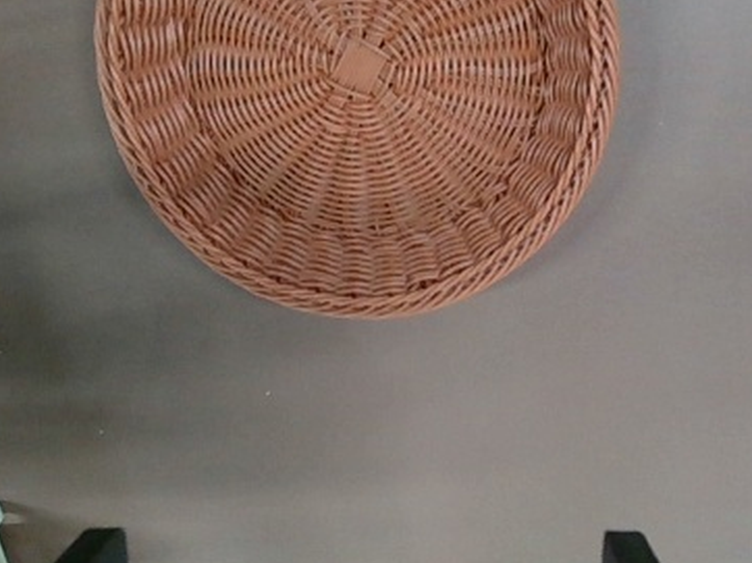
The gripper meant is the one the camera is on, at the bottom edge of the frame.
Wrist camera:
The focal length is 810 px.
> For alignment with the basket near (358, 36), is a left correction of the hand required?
yep
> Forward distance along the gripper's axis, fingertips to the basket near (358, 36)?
13.6in
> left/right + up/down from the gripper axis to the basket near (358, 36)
1.2in to the left, 5.7in up
